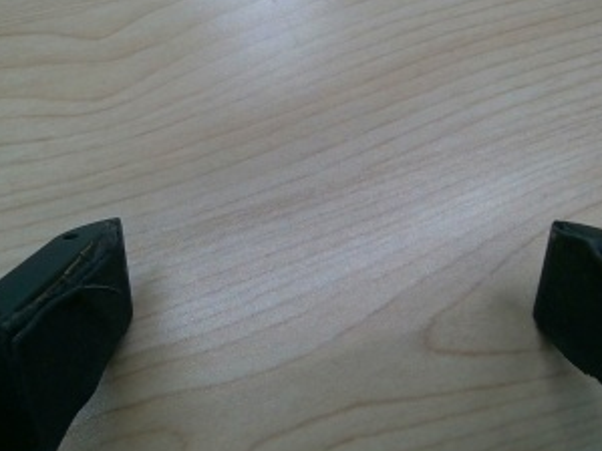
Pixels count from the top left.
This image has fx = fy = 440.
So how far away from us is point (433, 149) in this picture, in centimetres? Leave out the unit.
12
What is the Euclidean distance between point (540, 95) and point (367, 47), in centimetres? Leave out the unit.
5
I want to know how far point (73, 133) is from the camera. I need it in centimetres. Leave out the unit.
12
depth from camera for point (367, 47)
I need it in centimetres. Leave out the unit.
13
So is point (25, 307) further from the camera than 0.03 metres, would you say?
yes
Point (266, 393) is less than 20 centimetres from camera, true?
yes
